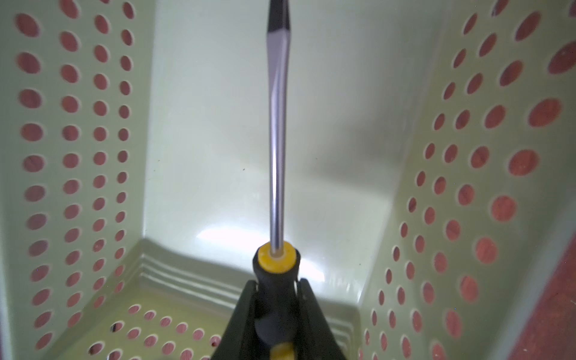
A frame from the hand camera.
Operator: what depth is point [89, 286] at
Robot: 14.4 cm
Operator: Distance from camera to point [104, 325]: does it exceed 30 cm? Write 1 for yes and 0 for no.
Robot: 0
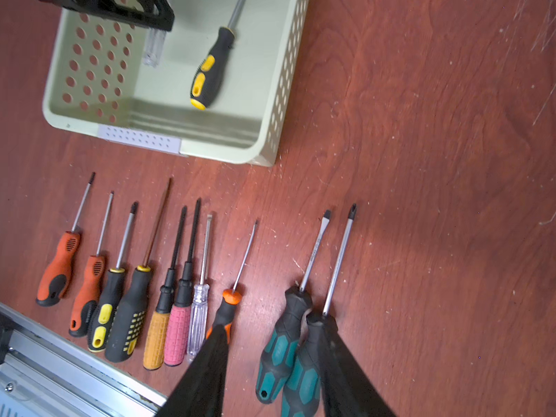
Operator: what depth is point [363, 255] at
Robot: 22.7 cm
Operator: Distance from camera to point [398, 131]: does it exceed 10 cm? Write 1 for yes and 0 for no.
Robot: 1
